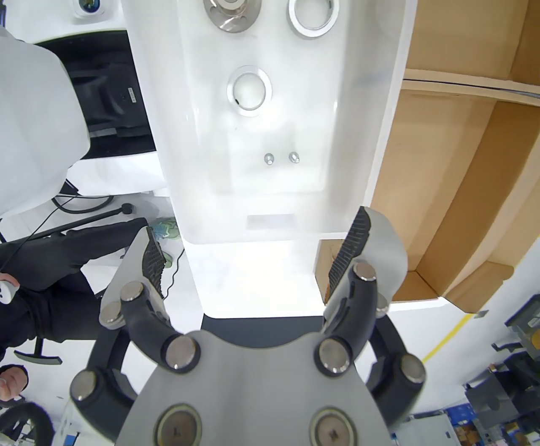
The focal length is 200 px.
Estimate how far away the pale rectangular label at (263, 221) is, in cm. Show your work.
Actual size ≈ 5.9 cm
Opposite edges: (246, 222), (295, 221)
Size in the image = √((295 - 246)² + (222 - 221)²) = 49 px
Distance = focal length · actual size / size in the image = 200 · 5.9 / 49 = 24.1 cm
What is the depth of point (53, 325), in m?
0.753
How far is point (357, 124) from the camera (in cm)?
20.3
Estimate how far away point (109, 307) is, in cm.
7.7
